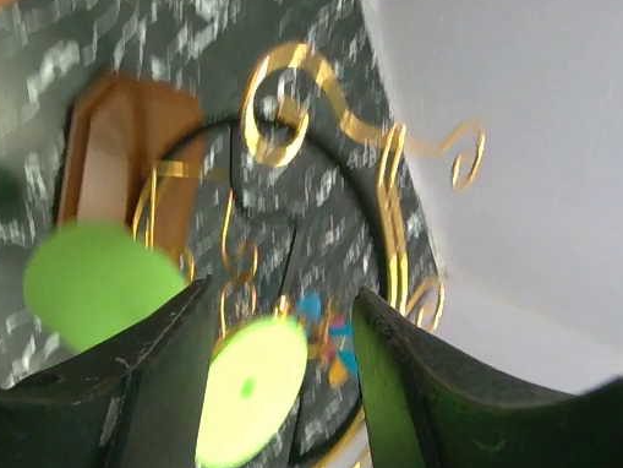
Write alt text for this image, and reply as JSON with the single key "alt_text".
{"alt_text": "Blurry gripper-camera view of curled golden metalwork and green oval pieces over a dark speckled surface"}
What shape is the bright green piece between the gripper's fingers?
Oval
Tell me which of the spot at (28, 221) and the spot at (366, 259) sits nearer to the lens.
The spot at (28, 221)
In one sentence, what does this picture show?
A blurry view past two dark gripper fingers shows curly gold-coloured metalwork, bright green rounded pieces and a brown tray-like object on a dark, light-flecked surface.
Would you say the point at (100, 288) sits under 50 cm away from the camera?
Yes
